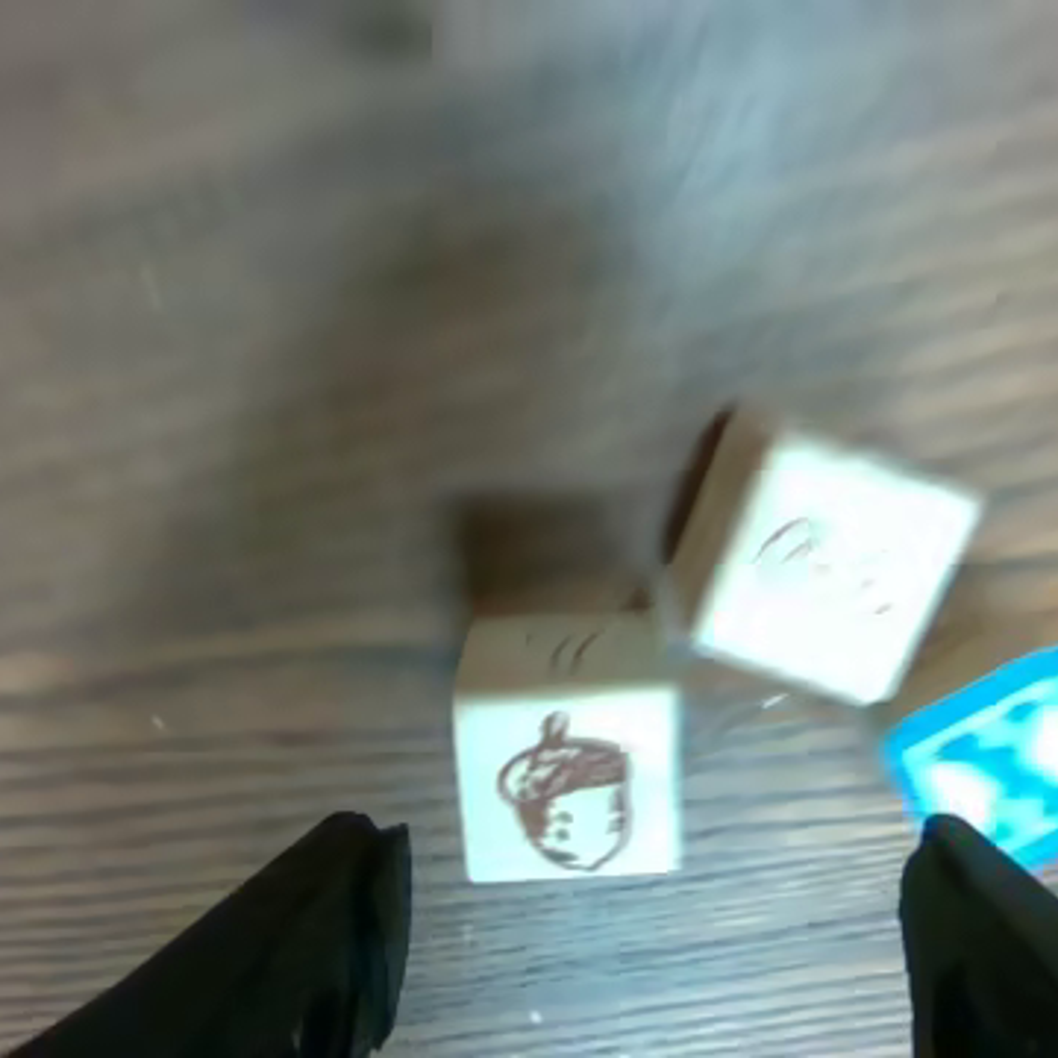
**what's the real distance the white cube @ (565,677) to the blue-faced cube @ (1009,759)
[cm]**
6.4

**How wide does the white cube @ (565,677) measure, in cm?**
3.1

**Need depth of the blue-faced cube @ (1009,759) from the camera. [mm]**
135

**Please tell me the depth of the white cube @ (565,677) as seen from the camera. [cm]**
13.7

